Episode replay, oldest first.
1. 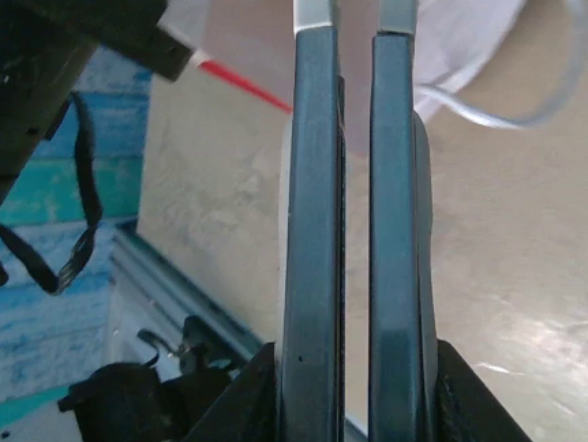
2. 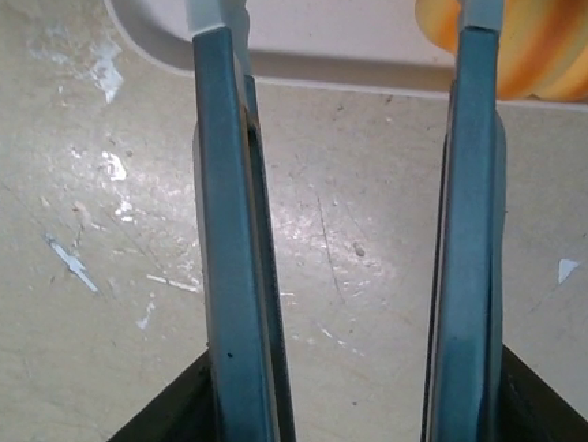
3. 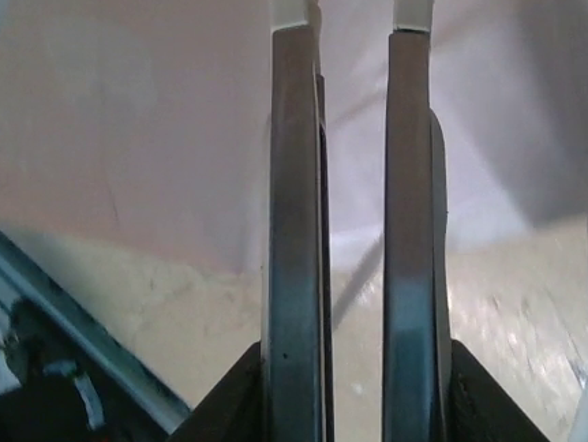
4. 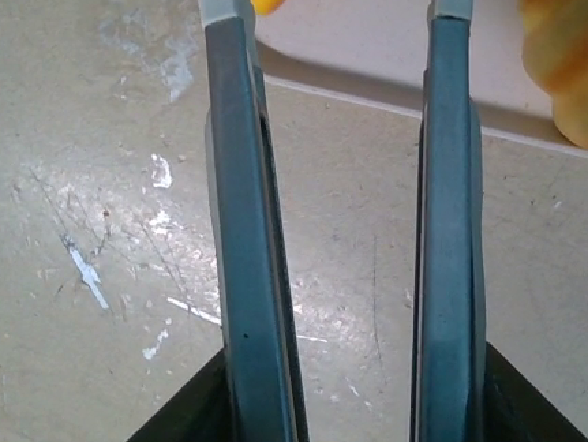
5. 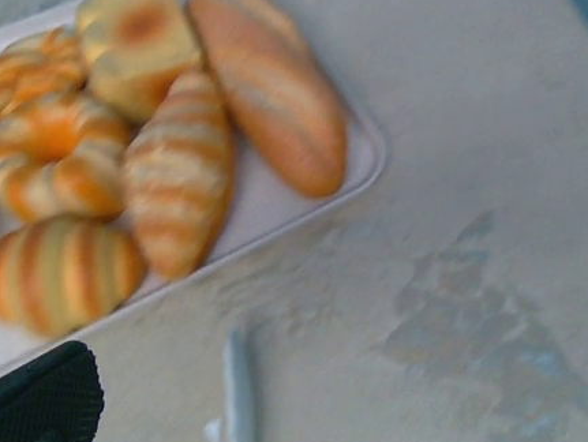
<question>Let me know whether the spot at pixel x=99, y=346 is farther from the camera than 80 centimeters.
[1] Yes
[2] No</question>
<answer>2</answer>
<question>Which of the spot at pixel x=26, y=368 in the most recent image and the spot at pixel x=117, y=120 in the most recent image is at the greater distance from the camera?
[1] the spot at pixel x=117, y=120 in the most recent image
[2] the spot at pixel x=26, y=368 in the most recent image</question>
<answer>1</answer>
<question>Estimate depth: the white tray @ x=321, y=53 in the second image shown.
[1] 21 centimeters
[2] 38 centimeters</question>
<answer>1</answer>
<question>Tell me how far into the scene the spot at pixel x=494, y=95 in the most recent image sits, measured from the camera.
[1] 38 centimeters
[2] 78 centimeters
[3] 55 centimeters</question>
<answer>1</answer>
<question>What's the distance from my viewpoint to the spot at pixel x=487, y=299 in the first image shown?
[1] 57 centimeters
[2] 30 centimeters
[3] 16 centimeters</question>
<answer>2</answer>
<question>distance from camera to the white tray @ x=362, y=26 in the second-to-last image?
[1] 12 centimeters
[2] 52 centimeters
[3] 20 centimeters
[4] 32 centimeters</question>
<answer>3</answer>
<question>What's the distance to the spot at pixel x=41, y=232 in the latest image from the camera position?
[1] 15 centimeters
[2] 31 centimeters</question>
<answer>2</answer>
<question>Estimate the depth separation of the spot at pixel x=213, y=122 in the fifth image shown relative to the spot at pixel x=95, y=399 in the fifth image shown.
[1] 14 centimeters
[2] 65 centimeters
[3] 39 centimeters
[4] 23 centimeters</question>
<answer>4</answer>
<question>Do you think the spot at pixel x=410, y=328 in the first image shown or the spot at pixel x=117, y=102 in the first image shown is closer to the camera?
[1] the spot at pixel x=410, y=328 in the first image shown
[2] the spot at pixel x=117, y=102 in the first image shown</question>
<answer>1</answer>
